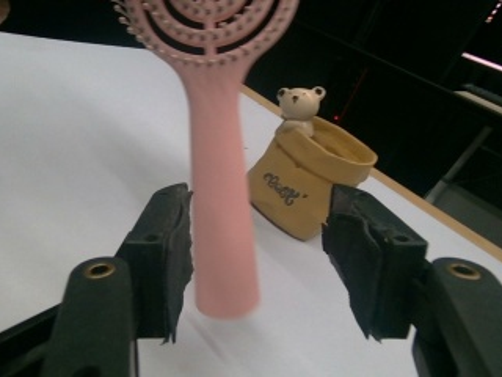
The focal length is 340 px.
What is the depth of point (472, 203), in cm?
149.4
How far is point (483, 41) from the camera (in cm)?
130.7
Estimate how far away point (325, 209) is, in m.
0.26
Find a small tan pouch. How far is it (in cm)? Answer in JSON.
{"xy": [306, 193], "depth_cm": 25.1}
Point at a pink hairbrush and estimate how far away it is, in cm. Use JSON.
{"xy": [221, 197], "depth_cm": 14.8}
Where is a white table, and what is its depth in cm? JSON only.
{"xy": [16, 156], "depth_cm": 24.1}
